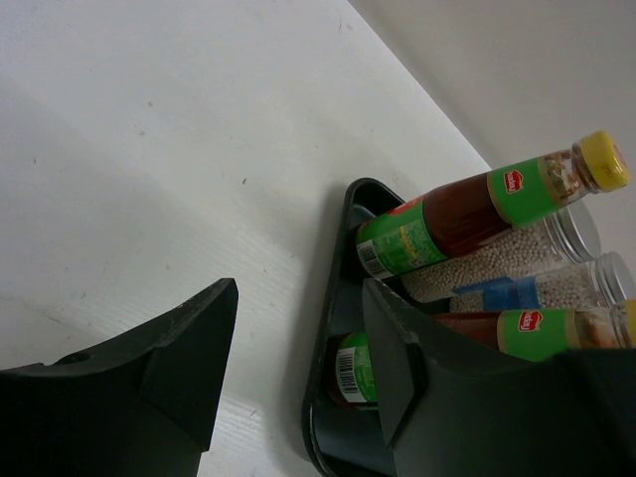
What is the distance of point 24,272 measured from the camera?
0.180 m

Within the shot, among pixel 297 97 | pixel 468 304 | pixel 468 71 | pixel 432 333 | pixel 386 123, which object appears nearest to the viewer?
pixel 432 333

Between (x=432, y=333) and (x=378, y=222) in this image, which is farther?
(x=378, y=222)

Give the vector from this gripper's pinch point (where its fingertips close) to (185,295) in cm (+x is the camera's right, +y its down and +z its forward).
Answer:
(-6.9, 1.4, 7.8)

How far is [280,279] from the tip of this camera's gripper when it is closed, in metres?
0.128

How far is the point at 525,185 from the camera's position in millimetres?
226

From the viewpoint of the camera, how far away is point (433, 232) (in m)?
0.264

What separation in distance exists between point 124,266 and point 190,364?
134mm

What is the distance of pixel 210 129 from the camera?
0.279m

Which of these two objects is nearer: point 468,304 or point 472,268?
point 472,268

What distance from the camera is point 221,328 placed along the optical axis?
12.9 centimetres

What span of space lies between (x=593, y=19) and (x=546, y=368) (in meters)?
0.597

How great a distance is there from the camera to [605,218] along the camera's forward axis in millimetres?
672

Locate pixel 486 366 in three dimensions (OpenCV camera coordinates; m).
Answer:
(0.030, 0.021, 0.065)

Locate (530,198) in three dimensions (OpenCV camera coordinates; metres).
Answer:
(0.129, -0.027, 0.226)

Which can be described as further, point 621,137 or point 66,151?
point 621,137

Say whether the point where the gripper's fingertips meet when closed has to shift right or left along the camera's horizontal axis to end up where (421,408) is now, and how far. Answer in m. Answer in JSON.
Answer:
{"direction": "right", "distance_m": 0.025}

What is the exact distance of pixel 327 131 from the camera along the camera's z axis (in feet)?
1.207

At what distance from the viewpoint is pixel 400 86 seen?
503 millimetres

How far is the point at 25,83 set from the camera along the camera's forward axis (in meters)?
0.208

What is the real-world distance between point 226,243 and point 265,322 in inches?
2.29

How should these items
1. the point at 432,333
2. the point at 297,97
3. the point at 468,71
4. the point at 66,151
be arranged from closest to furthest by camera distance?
the point at 432,333 → the point at 66,151 → the point at 297,97 → the point at 468,71

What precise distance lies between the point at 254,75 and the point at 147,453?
314 mm

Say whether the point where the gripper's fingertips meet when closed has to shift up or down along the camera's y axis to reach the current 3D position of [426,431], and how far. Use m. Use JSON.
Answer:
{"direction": "down", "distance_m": 0.017}

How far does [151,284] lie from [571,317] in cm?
21.2

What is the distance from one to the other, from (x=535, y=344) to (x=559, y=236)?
0.123m

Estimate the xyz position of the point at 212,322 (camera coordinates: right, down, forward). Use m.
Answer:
(-0.030, 0.024, 0.117)
